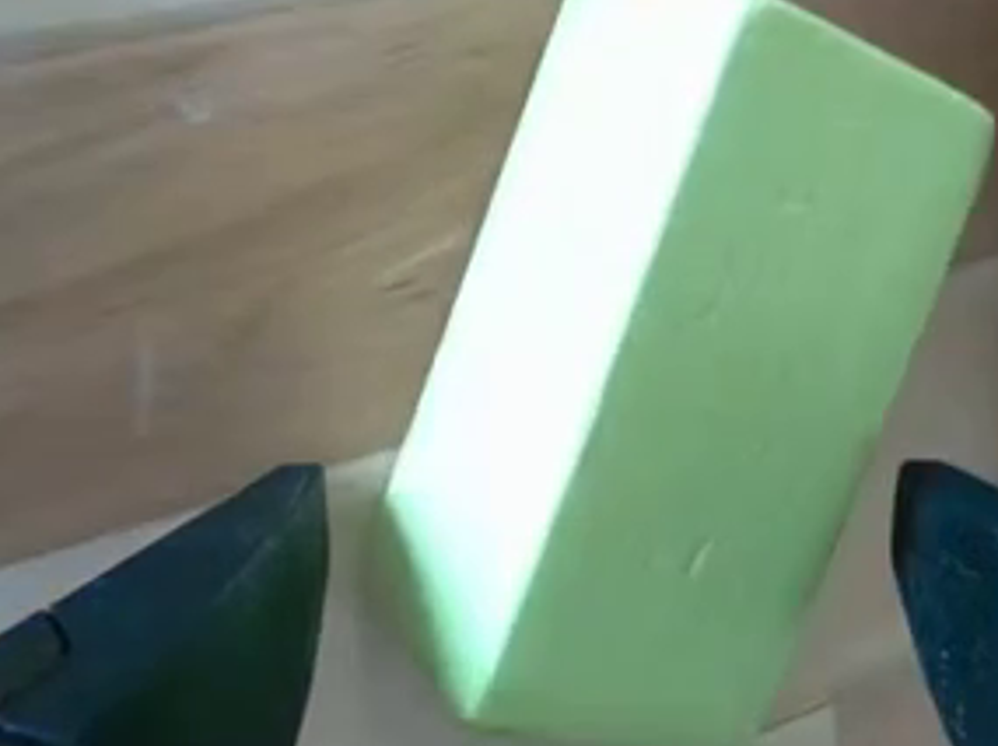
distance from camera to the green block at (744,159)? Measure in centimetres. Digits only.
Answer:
8.2
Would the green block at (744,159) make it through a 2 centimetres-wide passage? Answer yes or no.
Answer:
No
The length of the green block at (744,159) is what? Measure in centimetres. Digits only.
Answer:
5.8
